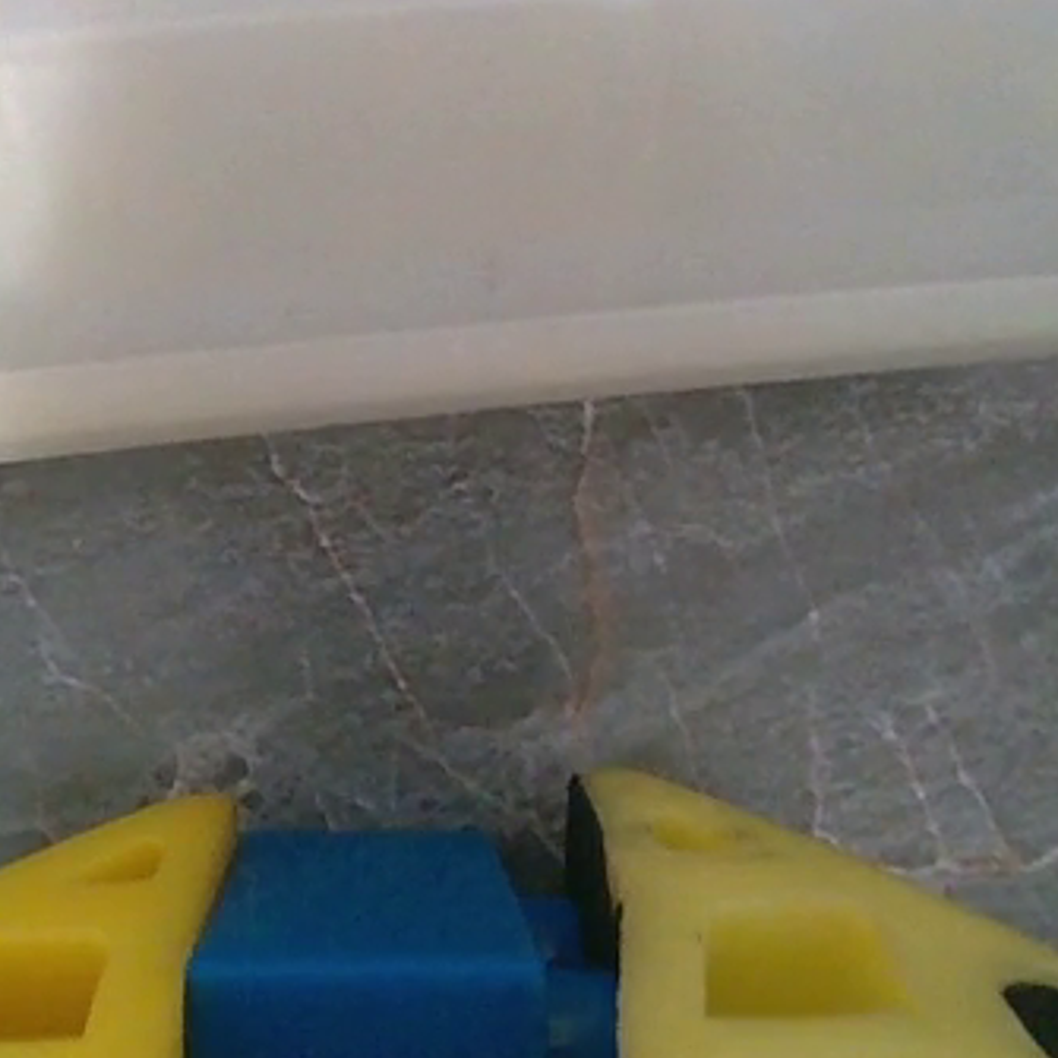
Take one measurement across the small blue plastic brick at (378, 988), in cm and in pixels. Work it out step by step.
Real size: about 1.9 cm
Edge pixels: (187, 988), (544, 988)
Size in pixels = 544 - 187 = 357 px
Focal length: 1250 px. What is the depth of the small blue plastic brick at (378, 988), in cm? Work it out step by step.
Depth = focal length * real size / size in pixels = 1250 * 1.9 / 357 = 6.7 cm
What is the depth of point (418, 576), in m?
0.099
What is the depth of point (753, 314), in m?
0.069
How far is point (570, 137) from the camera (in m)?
0.062
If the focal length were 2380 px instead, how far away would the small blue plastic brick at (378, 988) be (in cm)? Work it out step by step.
Depth = focal length * real size / size in pixels = 2380 * 1.9 / 357 = 12.7 cm
